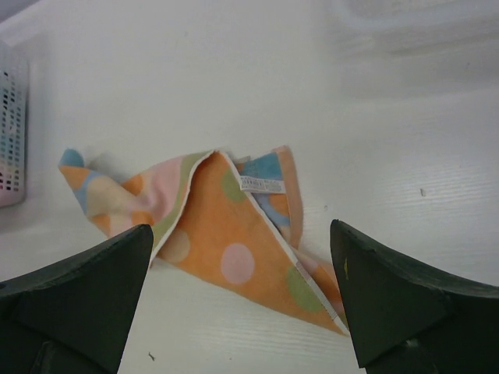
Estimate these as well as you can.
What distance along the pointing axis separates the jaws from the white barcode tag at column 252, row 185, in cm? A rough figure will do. about 14 cm
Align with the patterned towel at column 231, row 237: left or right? left
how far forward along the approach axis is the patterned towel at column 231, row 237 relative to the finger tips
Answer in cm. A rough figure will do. about 10 cm
